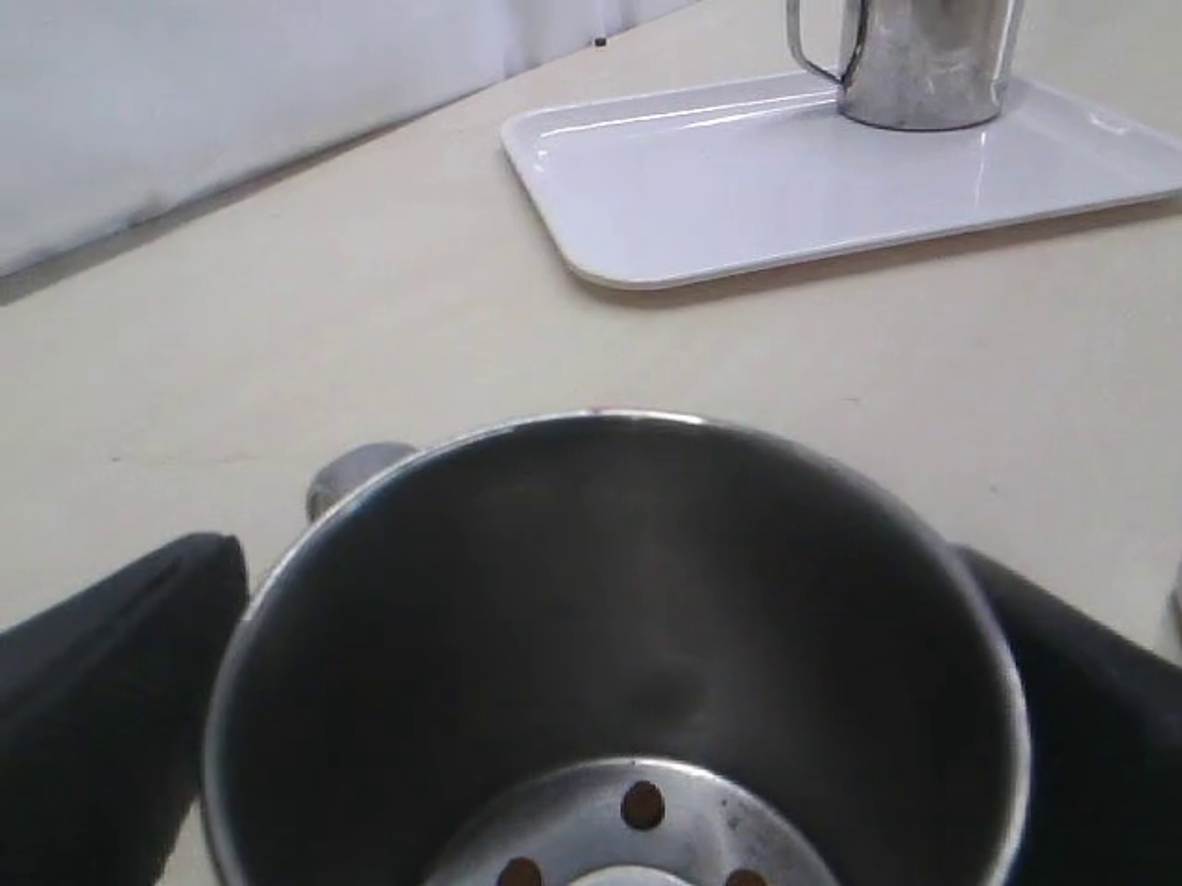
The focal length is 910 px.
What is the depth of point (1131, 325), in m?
0.28
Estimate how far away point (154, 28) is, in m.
0.38
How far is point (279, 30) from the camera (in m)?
0.42
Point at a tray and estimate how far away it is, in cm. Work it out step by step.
Pixel: (687, 185)
Edge pixels: (538, 208), (1131, 121)
Apparent span = sqrt((1131 - 538)^2 + (208 - 121)^2) = 599 px
Real span ≈ 26.4 cm
Distance = focal length * real span / apparent span = 910 * 26.4 / 599 = 40.1 cm
